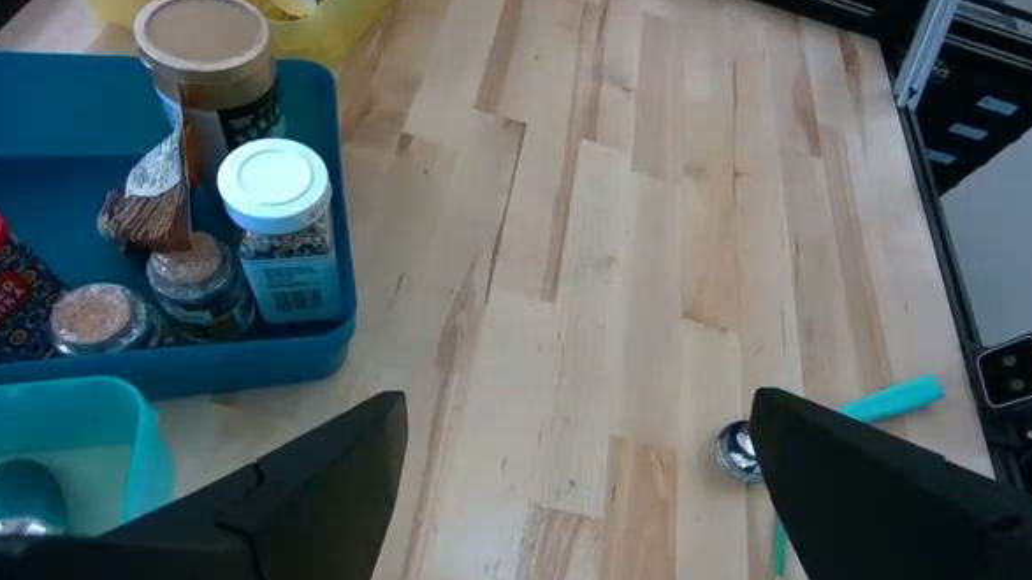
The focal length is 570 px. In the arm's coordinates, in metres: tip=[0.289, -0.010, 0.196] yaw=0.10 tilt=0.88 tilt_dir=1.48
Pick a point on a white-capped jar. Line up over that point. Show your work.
White-capped jar: at (275, 187)
Spot straight below the gripper: (461, 547)
Gap right in the picture ≈ -0.099 m
Gap up in the picture ≈ 0.128 m
Picture right, in the arm's axes = (cos(yaw), sin(yaw)) = (cos(0.10), sin(0.10)) = (0.995, 0.100)
Picture up, in the arm's axes = (-sin(yaw), cos(yaw)) = (-0.100, 0.995)
Move = gap right · picture right + gap up · picture up = -0.099 · (0.995, 0.100) + 0.128 · (-0.100, 0.995) = (-0.111, 0.117) m
New position = tip + move = (0.289, -0.010) + (-0.111, 0.117) = (0.178, 0.107) m
Length of the move = √((-0.111)² + 0.117²) = 0.161 m
Lined up to begin with (within 0.02 m)? 0.161 ≥ 0.02, so no
